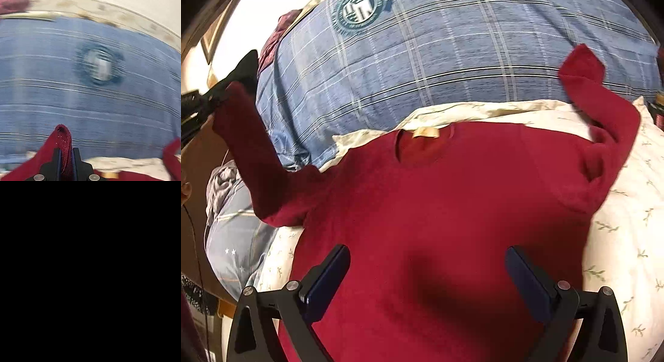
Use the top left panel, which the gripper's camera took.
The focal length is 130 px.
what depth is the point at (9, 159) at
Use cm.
30.1 cm

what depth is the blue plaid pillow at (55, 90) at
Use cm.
32.1 cm

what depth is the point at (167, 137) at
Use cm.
48.2 cm

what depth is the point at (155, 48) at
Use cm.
48.1 cm

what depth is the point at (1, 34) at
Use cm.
28.1 cm

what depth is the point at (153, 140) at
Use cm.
45.1 cm

